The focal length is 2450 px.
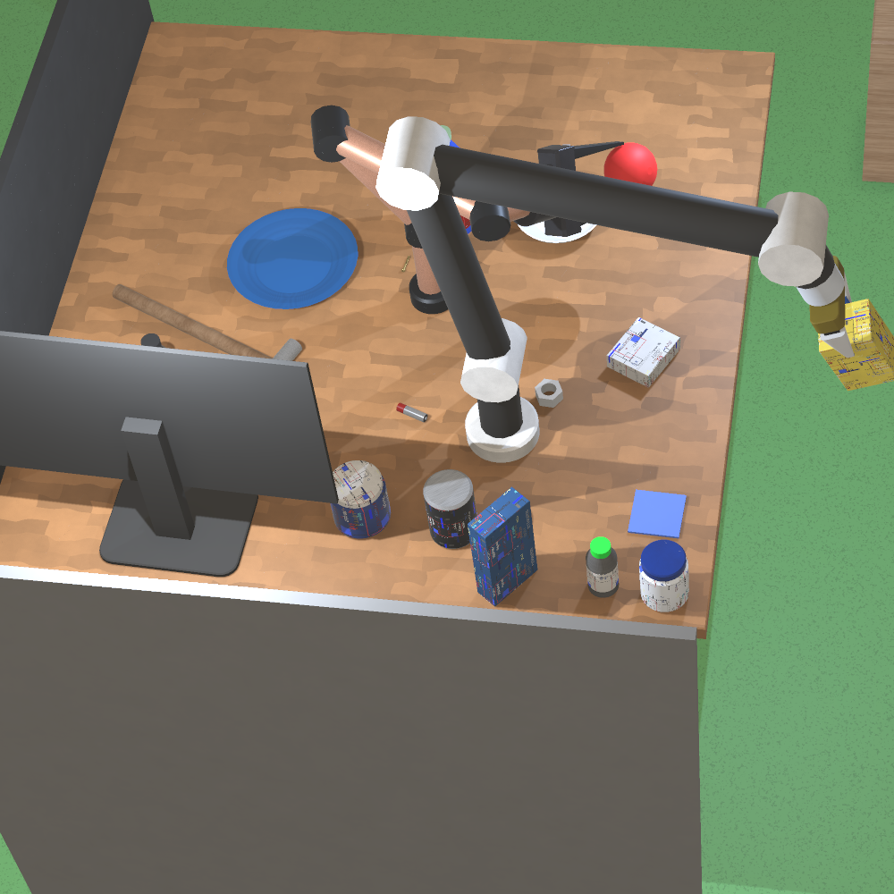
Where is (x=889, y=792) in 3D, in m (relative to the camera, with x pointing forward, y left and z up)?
(4.284, -0.775, -0.604)

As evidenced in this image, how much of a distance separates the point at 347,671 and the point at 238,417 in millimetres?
396

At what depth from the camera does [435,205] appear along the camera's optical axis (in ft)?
10.98

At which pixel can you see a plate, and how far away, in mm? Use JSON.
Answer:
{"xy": [292, 258], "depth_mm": 4049}

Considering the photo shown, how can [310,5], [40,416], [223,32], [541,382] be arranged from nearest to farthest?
[40,416] → [541,382] → [223,32] → [310,5]

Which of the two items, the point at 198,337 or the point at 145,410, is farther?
the point at 198,337

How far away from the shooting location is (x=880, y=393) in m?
4.79

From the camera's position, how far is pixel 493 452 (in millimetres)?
3747

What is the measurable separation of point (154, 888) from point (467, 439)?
96.3cm

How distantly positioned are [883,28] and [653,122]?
870 millimetres

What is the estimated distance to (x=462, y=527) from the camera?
3639 mm

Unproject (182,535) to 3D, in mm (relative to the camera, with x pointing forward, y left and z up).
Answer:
(3721, 401, -135)

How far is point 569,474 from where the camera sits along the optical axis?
3.75 meters

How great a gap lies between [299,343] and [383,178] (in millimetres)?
703

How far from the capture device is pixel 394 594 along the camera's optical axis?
11.960 feet

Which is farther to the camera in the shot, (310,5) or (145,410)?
(310,5)

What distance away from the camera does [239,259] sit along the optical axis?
4046 millimetres

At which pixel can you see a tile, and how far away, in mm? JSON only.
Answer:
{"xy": [657, 514], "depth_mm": 3681}

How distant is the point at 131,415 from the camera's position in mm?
3530
